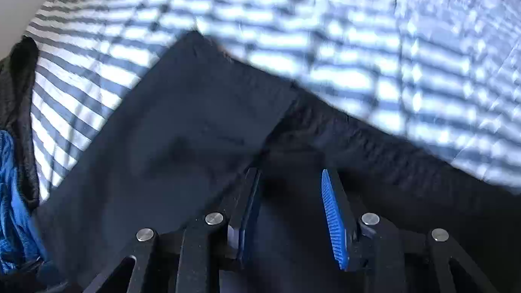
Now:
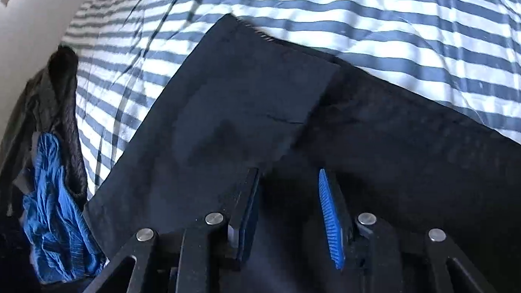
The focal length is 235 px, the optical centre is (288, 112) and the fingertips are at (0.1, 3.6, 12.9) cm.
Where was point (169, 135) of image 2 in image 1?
[124, 147]
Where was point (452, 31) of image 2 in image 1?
[412, 65]
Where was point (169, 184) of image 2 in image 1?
[123, 197]
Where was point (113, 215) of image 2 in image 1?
[63, 226]
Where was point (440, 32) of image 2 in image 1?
[400, 67]
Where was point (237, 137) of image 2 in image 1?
[192, 154]
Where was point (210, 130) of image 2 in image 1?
[165, 146]
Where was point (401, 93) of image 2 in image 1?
[357, 124]
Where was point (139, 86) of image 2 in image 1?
[95, 93]
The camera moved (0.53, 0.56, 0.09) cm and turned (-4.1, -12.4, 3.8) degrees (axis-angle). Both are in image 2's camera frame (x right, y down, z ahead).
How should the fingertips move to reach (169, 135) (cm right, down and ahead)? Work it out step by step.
Same point in image 1: (124, 147)
Lens distortion: too large to triangulate
Depth ~ 16.5 cm
Right of the camera ~ -9.2 cm
Down from the camera ~ 1.7 cm
From the fingertips = (right, down, depth) - fingertips = (-9.2, 1.7, 16.5) - (0.1, 3.6, 12.9) = (-9.3, -1.9, 3.6) cm
Between the fingers? no
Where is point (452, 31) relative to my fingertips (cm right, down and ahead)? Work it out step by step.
Same point in image 1: (412, 65)
Lens distortion: too large to triangulate
Depth ~ 15.0 cm
Right of the camera ~ 13.5 cm
Down from the camera ~ -6.7 cm
From the fingertips = (right, down, depth) - fingertips = (13.5, -6.7, 15.0) - (0.1, 3.6, 12.9) = (13.4, -10.3, 2.1) cm
Between the fingers? no
